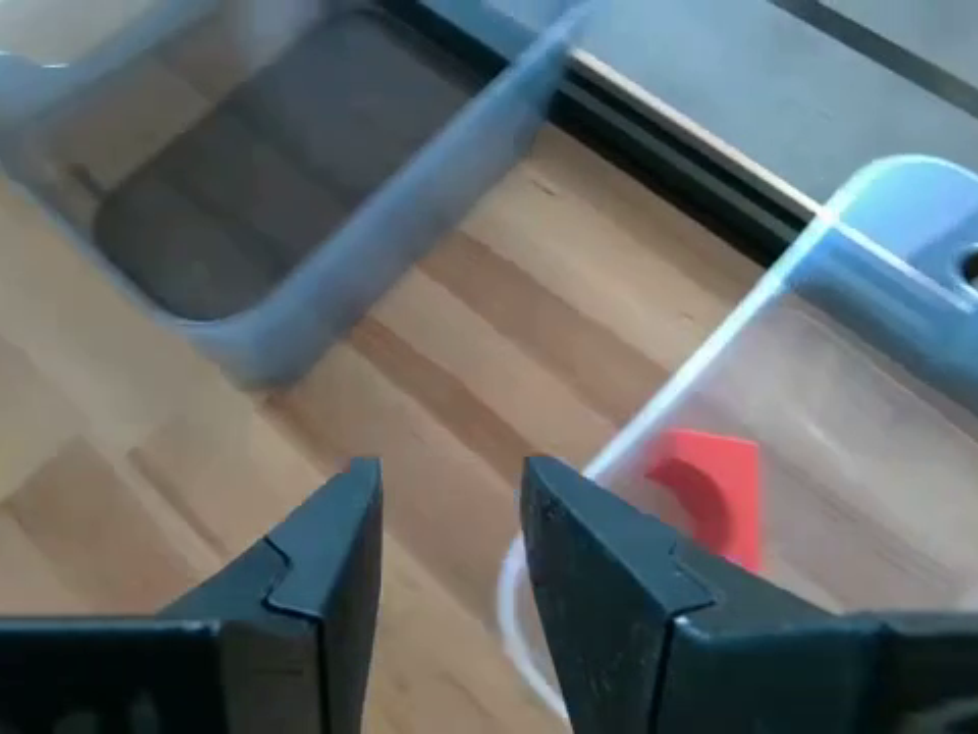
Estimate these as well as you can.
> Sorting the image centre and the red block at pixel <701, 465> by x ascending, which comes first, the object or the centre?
the centre
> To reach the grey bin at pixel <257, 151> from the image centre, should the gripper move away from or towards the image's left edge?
towards
